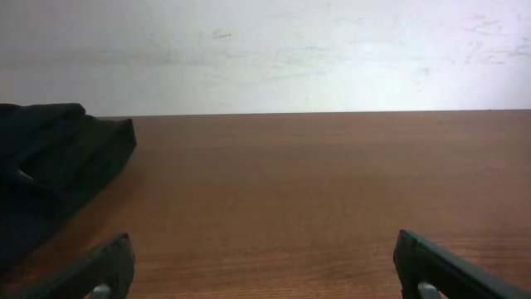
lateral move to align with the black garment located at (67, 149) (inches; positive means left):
9.5
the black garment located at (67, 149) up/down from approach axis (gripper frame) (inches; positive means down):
2.8
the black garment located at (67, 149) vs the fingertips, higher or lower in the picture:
higher
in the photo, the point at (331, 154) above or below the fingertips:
above
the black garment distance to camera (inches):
12.8
